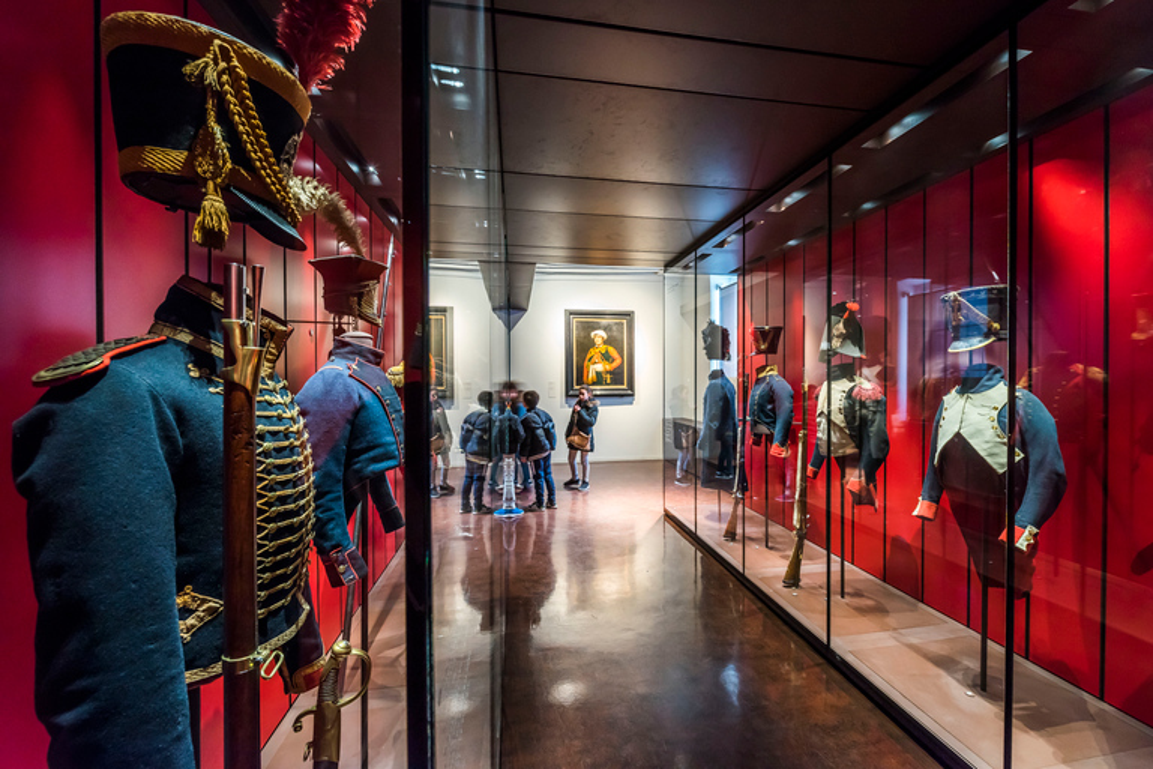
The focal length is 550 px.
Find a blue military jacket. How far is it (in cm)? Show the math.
Position in the image: (350, 448)
Edge pixels: (347, 583), (353, 343)
Apparent size = √((353 - 347)² + (583 - 343)²) = 240 px
Physical size ≈ 62.0 cm
Depth = focal length × physical size / apparent size = 550 × 62.0 / 240 = 142.1 cm
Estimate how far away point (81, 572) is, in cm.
75.0
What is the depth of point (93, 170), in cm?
99.2
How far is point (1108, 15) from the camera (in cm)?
195.8
